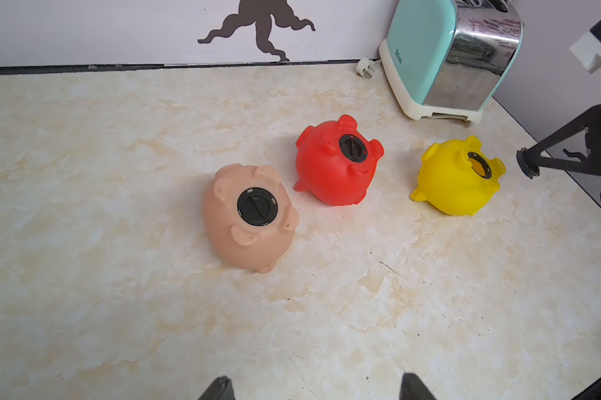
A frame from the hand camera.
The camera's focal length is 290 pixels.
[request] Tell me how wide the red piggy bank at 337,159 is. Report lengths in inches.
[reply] I'd estimate 4.5 in.
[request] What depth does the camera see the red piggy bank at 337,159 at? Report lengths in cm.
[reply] Close to 38.2 cm.
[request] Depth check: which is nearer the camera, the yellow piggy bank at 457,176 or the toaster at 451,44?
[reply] The yellow piggy bank is closer.
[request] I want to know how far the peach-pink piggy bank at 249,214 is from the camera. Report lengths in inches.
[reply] About 12.4 in.
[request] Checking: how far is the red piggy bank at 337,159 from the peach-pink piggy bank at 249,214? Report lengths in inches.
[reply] That's roughly 5.5 in.
